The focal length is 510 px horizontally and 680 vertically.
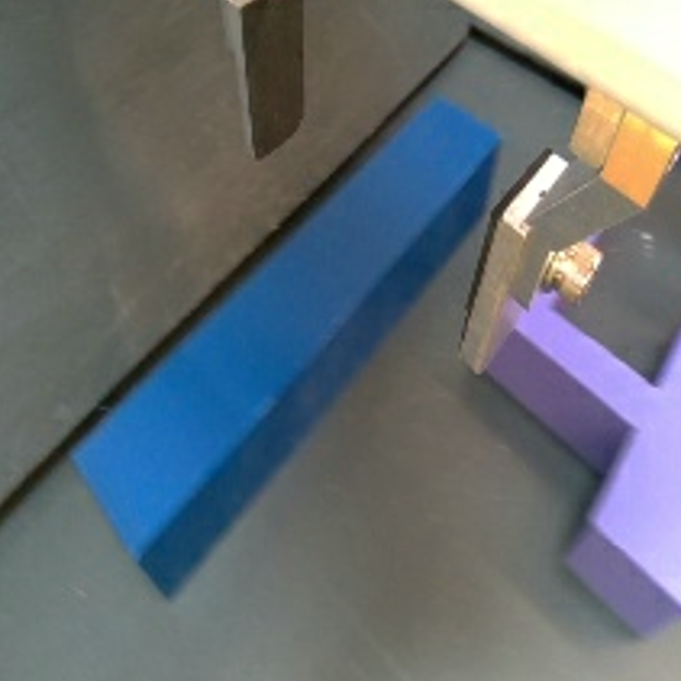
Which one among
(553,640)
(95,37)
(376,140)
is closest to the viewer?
(553,640)

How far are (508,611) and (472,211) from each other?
0.444 feet

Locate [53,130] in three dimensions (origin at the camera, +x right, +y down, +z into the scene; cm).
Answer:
(-11.1, -6.1, 19.2)

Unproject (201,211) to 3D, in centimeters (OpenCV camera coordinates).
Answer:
(-6.2, -4.3, 22.4)

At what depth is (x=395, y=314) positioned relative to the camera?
224 millimetres

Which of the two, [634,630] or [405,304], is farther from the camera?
[405,304]

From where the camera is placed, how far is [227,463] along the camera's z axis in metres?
0.166

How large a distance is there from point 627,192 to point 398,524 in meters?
0.126

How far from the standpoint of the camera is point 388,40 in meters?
0.285

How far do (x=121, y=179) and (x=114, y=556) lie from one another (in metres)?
0.112

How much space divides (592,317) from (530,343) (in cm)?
6.0

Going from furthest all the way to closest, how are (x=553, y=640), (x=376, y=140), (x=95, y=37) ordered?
(x=376, y=140)
(x=95, y=37)
(x=553, y=640)

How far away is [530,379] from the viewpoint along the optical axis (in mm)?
200

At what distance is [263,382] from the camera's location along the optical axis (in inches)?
6.87

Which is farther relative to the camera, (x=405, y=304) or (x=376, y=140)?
(x=376, y=140)

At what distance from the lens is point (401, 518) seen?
19.1 centimetres

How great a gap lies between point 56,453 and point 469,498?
0.165m

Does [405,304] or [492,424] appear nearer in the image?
[492,424]

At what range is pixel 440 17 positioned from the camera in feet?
1.012

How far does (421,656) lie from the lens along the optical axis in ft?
0.558

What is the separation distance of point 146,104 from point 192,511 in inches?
5.14

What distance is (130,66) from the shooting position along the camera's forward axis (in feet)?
0.679

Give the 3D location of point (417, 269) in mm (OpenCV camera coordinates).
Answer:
(34, -23, 222)
